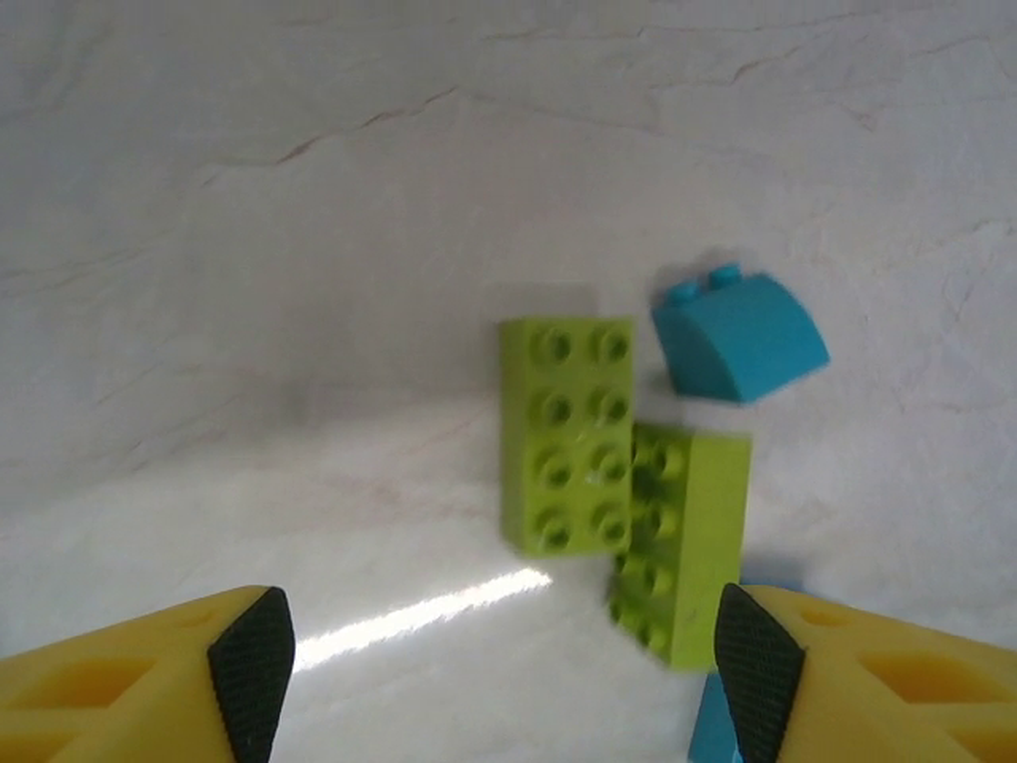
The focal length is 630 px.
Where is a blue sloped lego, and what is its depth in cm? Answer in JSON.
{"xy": [741, 334], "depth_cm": 16.9}
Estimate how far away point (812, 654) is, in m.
0.07
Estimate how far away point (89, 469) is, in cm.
14.6
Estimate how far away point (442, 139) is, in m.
0.17
